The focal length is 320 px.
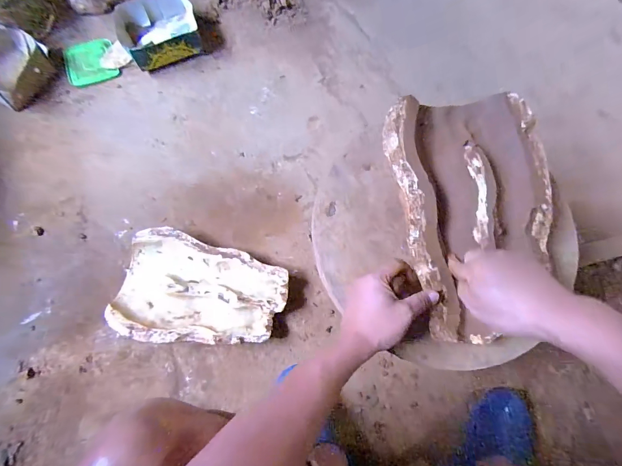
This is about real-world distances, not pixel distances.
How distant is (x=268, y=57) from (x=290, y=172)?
35.2 cm

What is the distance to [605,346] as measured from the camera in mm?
272

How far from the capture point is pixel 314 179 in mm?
808

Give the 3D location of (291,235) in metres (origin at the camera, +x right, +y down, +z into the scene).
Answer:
(-0.047, 0.006, 0.777)

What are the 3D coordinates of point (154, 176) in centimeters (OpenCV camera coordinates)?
(-39.6, -14.2, 81.0)

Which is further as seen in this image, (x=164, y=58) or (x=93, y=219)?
(x=164, y=58)

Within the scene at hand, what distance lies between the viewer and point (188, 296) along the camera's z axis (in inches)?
26.98

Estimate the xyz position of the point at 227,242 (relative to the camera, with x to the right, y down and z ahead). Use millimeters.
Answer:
(-195, 22, 750)

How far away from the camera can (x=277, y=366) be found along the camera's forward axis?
704 mm

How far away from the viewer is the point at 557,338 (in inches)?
11.51

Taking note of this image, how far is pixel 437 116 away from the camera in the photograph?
0.502m

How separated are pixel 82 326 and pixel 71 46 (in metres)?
0.754

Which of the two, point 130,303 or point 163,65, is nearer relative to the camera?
point 130,303

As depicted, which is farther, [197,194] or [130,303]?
[197,194]

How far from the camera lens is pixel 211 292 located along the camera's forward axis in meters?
0.680

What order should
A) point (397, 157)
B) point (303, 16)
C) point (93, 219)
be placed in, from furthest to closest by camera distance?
point (303, 16) → point (93, 219) → point (397, 157)

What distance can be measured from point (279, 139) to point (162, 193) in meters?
0.326

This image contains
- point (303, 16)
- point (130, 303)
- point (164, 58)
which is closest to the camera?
point (130, 303)

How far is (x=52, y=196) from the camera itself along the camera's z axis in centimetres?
76.0

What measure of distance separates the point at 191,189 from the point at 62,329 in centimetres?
44.3

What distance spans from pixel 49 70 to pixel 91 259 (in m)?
0.513

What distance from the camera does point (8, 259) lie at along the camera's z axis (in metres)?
0.750

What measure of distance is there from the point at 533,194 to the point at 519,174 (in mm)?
35
